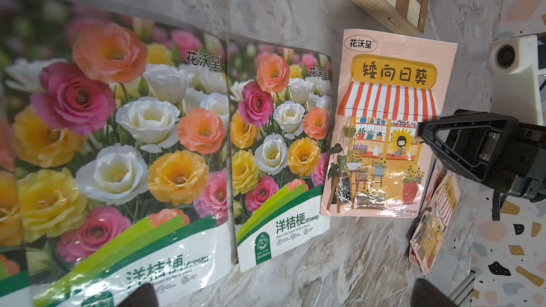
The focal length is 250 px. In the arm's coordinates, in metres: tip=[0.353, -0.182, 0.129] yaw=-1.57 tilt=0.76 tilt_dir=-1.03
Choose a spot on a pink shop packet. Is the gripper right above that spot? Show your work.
Pink shop packet: pixel (384, 127)
Where the gripper would land: (188, 214)
Error right in the image ≈ 0.182 m
Error up in the image ≈ 0.055 m
Image right, in the arm's axes = (cos(yaw), sin(yaw)) = (cos(-1.57), sin(-1.57)) = (0.001, -1.000)
Image up, in the arm's axes = (-sin(yaw), cos(yaw)) = (1.000, 0.001)
Move = error right × image right + error up × image up = 0.182 × (0.001, -1.000) + 0.055 × (1.000, 0.001) = (0.055, -0.182) m
New position = tip + move = (0.353, -0.182) + (0.055, -0.182) = (0.408, -0.364) m
Length of the move = √(0.055² + (-0.182)²) = 0.190 m
Lined up (within 0.02 m)? 0.190 ≥ 0.02, so no
